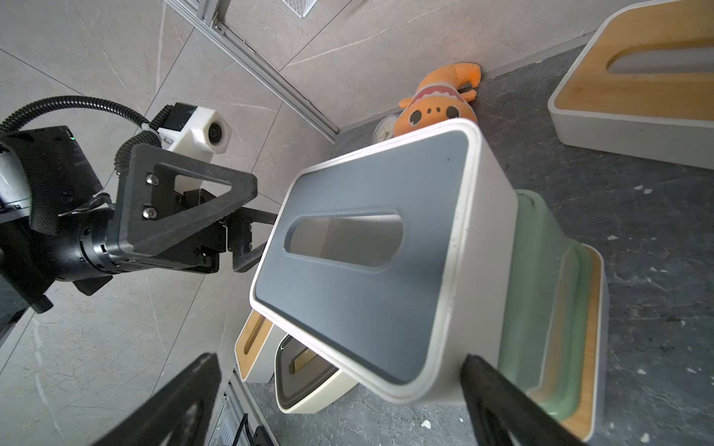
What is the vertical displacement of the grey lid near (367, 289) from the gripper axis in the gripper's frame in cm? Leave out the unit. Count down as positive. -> -0.7
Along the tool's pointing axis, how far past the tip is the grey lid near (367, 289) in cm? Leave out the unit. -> 3.2
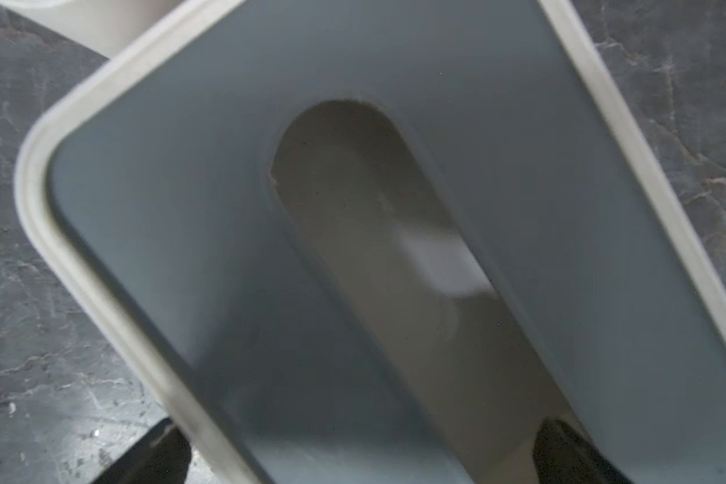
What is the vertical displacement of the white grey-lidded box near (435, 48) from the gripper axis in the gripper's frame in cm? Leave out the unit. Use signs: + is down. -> -8.0
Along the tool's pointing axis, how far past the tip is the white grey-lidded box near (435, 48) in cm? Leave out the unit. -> 3.1
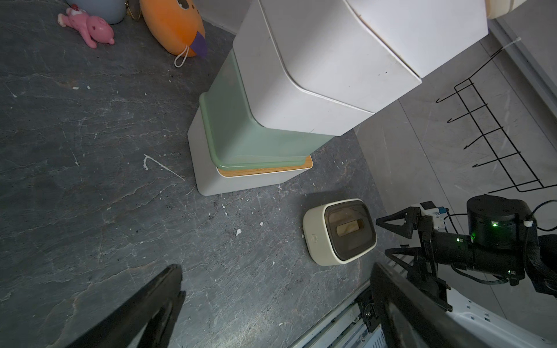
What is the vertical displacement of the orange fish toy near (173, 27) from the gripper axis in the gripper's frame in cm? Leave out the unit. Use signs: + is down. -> -13.8
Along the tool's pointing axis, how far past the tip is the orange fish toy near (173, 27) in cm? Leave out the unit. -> 34.9
